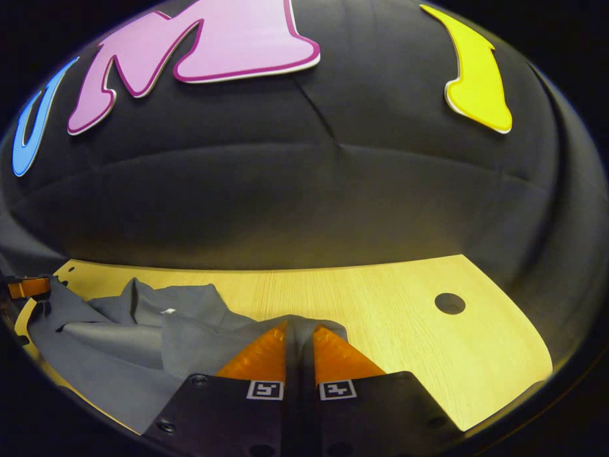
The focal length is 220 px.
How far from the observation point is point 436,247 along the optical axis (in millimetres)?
341

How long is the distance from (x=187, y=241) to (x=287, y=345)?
25.7cm

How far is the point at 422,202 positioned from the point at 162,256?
0.433 m

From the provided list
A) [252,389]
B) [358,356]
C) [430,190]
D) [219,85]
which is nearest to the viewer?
[252,389]

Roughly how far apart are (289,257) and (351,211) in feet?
0.415

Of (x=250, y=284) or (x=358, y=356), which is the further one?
(x=250, y=284)

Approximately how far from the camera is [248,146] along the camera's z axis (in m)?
0.207

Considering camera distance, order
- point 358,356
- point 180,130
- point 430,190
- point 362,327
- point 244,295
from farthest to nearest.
point 244,295, point 430,190, point 362,327, point 180,130, point 358,356

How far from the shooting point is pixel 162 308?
0.803ft

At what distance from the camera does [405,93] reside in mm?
172

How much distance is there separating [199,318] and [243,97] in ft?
0.988

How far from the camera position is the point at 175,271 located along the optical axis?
0.336 m

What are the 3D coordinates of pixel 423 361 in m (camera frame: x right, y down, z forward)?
(0.137, 0.167, 0.165)

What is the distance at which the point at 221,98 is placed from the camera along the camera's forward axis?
0.166m

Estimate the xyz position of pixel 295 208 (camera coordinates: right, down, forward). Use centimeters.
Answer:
(-1.1, -2.9, 26.7)

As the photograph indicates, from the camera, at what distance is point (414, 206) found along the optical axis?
0.905ft

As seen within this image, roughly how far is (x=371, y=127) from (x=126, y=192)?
33.2 centimetres

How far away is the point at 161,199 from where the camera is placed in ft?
0.775

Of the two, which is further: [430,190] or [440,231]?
[440,231]

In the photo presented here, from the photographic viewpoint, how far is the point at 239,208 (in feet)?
0.853

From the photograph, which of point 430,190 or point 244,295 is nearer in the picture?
point 430,190

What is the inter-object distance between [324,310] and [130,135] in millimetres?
363

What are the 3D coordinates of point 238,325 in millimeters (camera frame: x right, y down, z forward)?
(-81, 135, 228)
